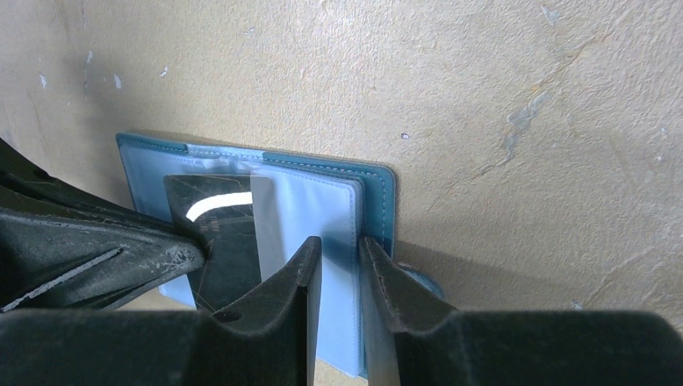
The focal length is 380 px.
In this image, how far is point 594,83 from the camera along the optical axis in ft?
0.327

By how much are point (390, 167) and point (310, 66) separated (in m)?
0.046

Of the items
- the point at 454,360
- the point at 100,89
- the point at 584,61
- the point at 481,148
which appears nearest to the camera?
the point at 454,360

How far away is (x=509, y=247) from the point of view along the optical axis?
12.6cm

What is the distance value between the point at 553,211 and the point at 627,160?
2.3 centimetres

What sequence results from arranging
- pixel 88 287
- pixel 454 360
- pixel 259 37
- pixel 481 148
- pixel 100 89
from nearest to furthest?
pixel 454 360
pixel 481 148
pixel 259 37
pixel 88 287
pixel 100 89

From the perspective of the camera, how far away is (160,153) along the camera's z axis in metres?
0.188

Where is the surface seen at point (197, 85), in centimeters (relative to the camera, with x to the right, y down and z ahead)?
(-6.3, -4.7, 16.8)

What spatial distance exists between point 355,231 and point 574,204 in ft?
0.241

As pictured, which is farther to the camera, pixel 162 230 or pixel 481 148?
pixel 162 230

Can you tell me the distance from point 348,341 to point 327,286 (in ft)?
0.094

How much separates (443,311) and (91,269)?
0.161 m

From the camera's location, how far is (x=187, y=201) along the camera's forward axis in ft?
0.591

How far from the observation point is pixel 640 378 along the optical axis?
0.098 feet

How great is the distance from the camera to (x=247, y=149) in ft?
0.543

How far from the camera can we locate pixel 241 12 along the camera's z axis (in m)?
0.144

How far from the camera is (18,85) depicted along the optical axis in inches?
9.49

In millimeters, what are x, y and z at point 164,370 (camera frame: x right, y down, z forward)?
(-15, 15, 31)

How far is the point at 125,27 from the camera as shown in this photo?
0.177m

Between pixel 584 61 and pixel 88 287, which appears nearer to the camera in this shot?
pixel 584 61

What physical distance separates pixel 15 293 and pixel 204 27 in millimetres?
138

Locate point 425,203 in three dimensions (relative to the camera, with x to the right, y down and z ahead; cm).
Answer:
(3.0, 0.4, 13.5)

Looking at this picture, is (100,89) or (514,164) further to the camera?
(100,89)
